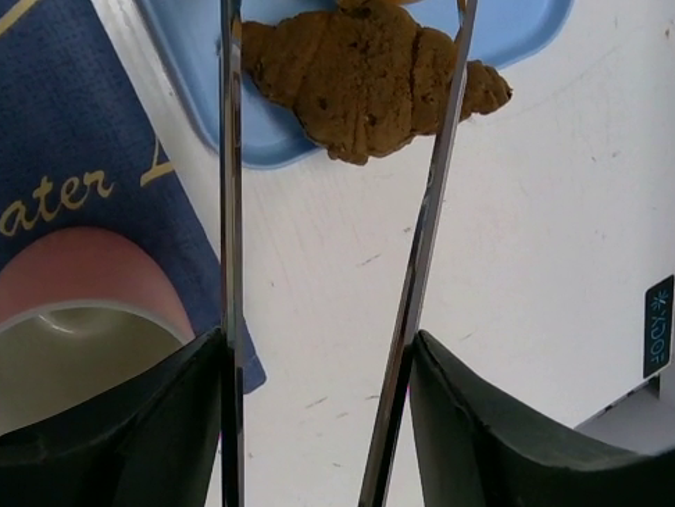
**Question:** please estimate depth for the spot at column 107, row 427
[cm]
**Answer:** Around 7.8 centimeters.

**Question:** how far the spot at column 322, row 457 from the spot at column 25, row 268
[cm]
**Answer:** About 25.1 centimeters apart.

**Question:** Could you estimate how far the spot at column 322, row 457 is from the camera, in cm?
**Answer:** Maybe 38.1 centimeters.

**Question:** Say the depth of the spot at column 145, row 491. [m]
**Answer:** Roughly 0.084 meters from the viewpoint.

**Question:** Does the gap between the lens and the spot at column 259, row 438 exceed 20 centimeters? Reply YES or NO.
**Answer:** YES

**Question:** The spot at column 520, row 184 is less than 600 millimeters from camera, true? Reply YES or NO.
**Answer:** YES

